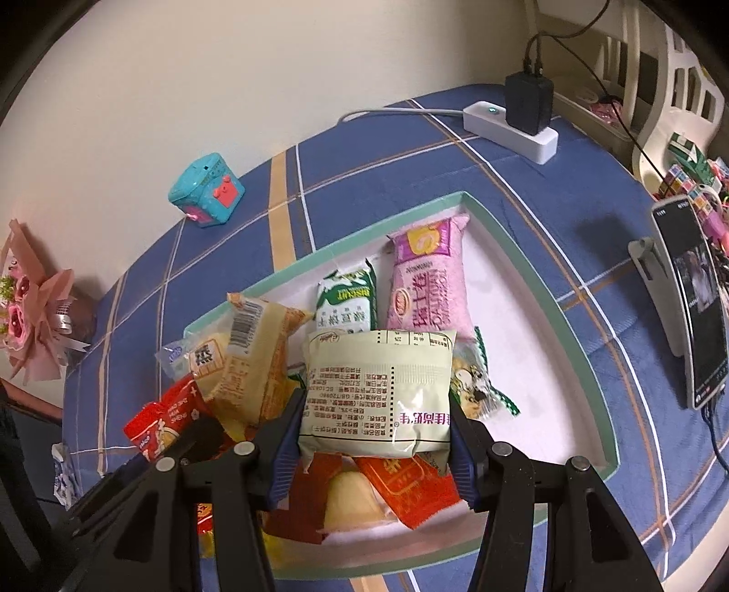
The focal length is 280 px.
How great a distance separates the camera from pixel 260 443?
0.078 meters

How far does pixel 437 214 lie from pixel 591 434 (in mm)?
199

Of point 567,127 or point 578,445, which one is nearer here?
point 578,445

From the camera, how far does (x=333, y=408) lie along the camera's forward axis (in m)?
0.097

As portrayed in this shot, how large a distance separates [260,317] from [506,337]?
6.48 inches

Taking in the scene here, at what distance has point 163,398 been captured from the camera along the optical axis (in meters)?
0.120

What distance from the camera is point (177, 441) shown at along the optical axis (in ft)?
0.342

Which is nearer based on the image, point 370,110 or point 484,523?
point 484,523

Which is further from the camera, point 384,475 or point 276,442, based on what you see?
point 384,475

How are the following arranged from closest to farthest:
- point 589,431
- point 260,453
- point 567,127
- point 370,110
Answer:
point 260,453 → point 589,431 → point 567,127 → point 370,110

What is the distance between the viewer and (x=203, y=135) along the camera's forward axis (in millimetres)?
301

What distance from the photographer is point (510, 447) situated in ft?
0.239

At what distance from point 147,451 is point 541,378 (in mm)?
244

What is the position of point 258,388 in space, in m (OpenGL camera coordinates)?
(-0.065, -0.040, -0.153)

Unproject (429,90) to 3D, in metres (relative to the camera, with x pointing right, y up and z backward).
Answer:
(0.099, 0.376, -0.337)

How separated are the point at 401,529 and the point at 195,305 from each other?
0.999 feet

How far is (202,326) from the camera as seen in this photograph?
232 mm

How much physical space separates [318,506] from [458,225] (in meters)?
0.203

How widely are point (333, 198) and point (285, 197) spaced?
0.234 feet

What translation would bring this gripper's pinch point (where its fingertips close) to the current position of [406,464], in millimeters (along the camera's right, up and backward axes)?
(19, -43, -10)

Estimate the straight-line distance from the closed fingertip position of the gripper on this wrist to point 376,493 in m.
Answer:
0.069

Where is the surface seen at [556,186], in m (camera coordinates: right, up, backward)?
(0.185, 0.133, -0.209)

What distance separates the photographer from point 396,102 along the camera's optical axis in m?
0.346

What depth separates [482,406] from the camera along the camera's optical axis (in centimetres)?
14.6

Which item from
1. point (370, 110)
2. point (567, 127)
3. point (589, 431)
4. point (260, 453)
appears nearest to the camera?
point (260, 453)

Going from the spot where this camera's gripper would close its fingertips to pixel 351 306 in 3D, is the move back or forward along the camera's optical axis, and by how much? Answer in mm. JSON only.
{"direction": "forward", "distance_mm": 58}

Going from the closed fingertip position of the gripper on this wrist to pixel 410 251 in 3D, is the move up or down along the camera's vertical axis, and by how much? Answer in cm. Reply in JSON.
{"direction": "up", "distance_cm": 8.2}
